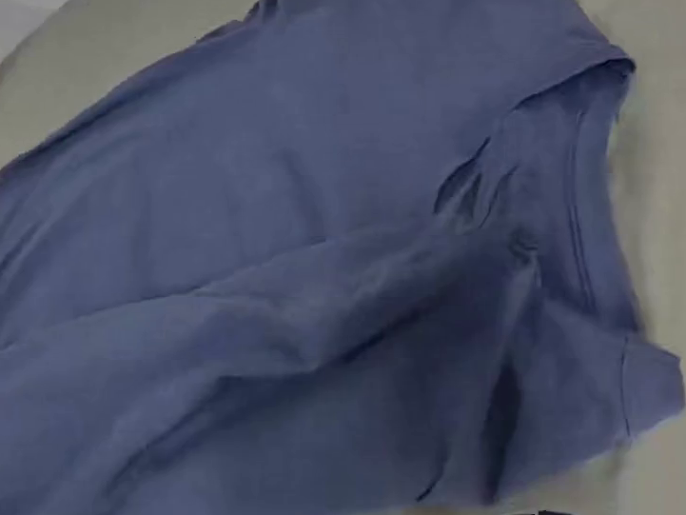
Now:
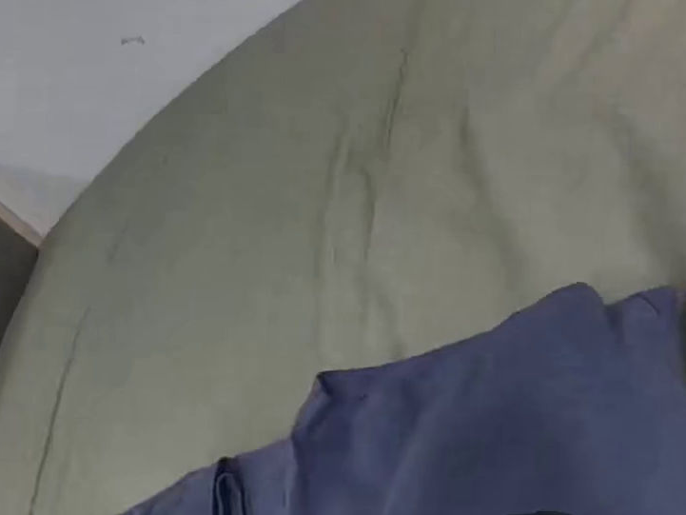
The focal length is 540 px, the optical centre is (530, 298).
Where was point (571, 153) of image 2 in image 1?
[637, 88]
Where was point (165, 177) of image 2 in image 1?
[128, 18]
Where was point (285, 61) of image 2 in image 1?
out of view
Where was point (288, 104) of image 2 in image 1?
out of view
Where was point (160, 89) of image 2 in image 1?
out of view
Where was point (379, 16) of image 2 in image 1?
out of view
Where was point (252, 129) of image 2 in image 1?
out of view
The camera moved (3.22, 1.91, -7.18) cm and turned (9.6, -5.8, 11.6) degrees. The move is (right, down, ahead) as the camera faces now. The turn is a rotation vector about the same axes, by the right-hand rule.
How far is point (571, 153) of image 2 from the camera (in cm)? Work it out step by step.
Same point in image 1: (637, 88)
Lens distortion: too large to triangulate
Depth by eye ≈ 31.5 cm
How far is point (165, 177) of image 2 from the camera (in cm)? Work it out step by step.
Same point in image 1: (128, 18)
Lens distortion: too large to triangulate
Depth by eye ≈ 64.1 cm
